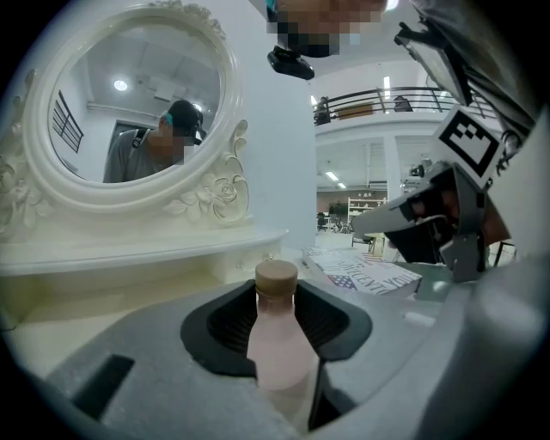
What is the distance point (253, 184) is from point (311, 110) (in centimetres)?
102.6

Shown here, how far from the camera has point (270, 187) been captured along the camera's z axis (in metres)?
0.486

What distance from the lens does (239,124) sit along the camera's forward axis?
1.049 ft

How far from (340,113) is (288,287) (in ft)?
13.496

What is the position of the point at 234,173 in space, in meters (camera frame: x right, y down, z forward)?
(-0.115, -0.125, 0.340)

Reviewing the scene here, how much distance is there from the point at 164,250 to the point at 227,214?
0.206 metres

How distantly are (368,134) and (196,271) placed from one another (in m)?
3.447

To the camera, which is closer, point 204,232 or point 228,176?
point 204,232

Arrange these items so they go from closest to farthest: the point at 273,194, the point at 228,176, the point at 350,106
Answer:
1. the point at 228,176
2. the point at 273,194
3. the point at 350,106

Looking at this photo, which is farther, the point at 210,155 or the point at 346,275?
the point at 210,155

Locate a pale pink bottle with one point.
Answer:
(280, 348)

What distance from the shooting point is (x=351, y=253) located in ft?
1.032

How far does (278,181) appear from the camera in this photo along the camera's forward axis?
0.526m

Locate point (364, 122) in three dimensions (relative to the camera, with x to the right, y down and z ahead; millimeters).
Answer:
(1913, -2053, 2069)

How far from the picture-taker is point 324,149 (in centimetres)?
327.7

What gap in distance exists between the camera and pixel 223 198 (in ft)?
1.010

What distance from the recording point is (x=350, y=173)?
3.938 metres

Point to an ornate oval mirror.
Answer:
(129,112)

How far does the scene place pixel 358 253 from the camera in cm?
30.9
